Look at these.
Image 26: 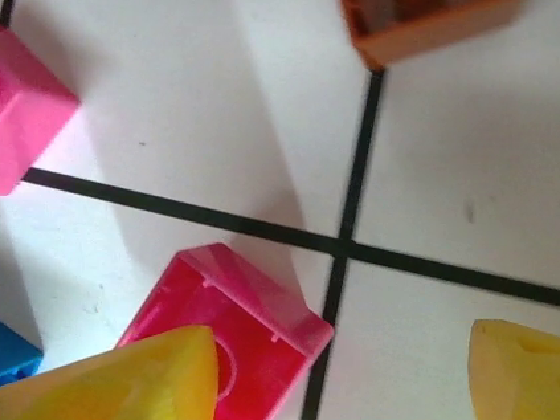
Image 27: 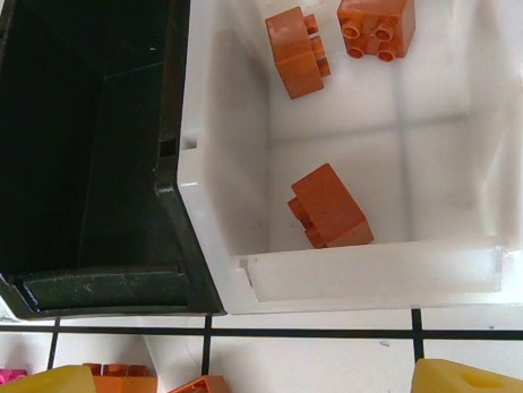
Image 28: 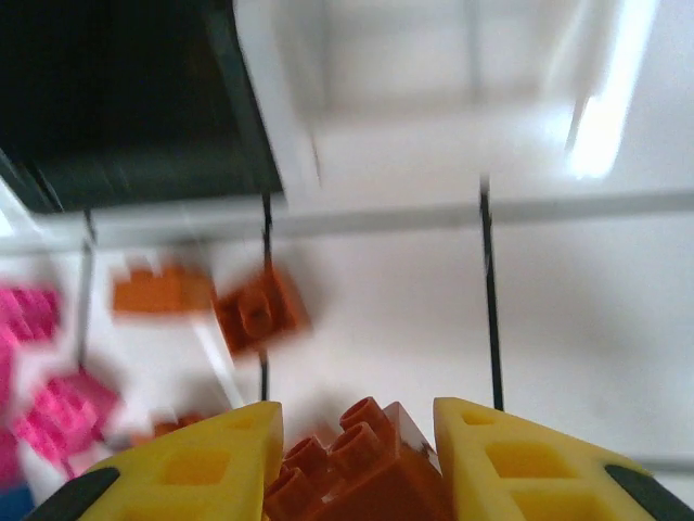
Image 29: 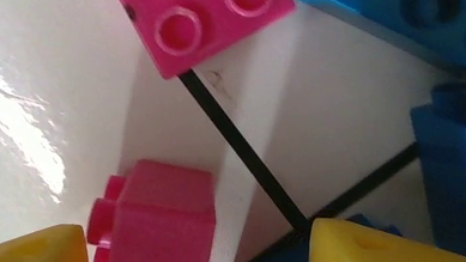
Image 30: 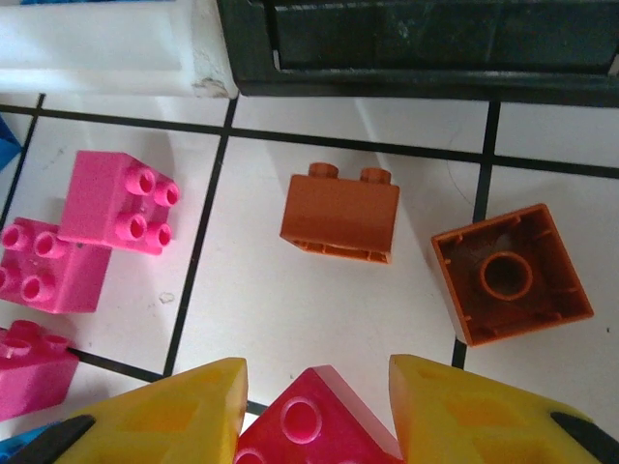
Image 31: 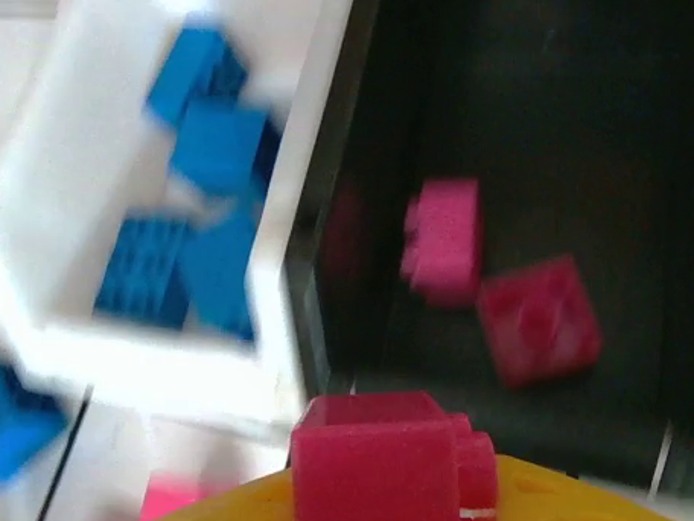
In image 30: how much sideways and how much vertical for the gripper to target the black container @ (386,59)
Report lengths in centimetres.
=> Right by 2.0 centimetres, then up by 6.9 centimetres.
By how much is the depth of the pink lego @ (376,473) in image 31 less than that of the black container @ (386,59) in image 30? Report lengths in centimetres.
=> 4.6 centimetres.
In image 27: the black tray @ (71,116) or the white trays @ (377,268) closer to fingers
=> The white trays.
